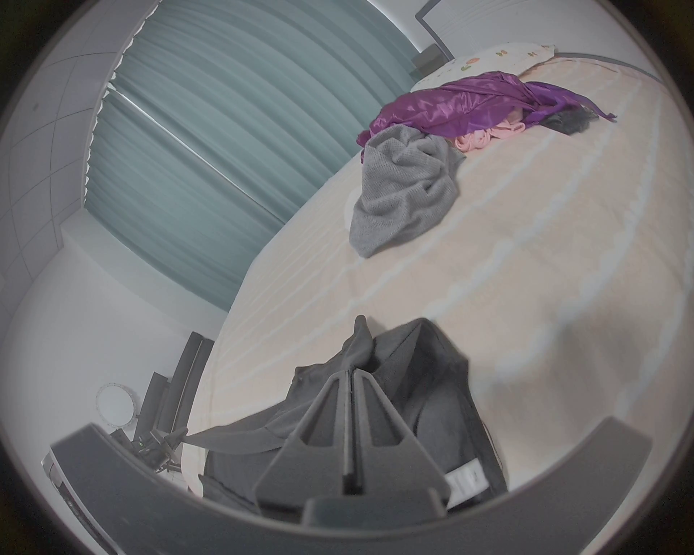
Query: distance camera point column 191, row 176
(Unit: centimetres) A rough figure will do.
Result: 115 cm.
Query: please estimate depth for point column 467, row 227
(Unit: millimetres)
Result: 182 mm.
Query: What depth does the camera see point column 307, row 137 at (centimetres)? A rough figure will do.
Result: 111 cm.
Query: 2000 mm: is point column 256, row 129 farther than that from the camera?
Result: No.
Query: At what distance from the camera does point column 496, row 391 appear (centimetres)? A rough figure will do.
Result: 9 cm.
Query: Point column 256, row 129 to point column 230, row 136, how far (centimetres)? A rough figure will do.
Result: 21 cm.
